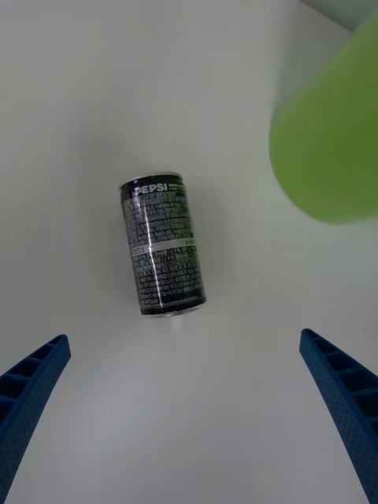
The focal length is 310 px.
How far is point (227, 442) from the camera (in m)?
0.257
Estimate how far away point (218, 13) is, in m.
0.329
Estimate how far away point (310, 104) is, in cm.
24.8
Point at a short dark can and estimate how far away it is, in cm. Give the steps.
Position in the image: (165, 264)
Edges: (149, 174), (174, 314)
Size in pixels = √((174 - 149)² + (314 - 174)²) = 142 px
Real size ≈ 10.2 cm
Distance from the camera = focal length × real size / size in pixels = 310 × 10.2 / 142 = 22.3 cm
